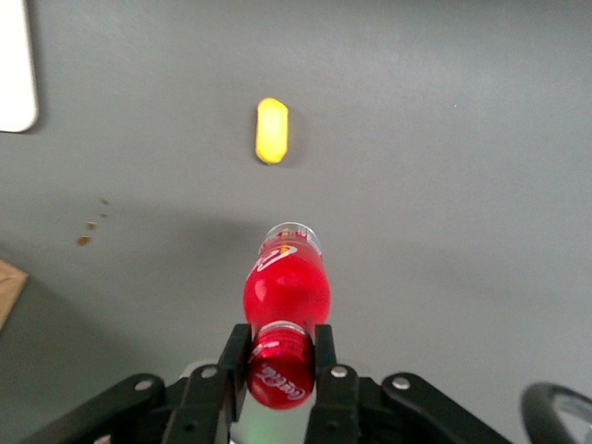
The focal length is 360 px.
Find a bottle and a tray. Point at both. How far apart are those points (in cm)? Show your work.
Bottle: at (287, 286), depth ~ 17.8 cm
Tray: at (15, 65), depth ~ 46.3 cm
Offset across the image ~ 43.7 cm
Depth offset = 46.3 - 17.8 = 28.5 cm
Straight-line distance = sqrt(offset across the image**2 + depth offset**2) = sqrt(43.7**2 + 28.5**2) = 52.2 cm
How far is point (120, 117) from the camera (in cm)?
48.5
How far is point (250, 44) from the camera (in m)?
0.46
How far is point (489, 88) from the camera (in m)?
0.48
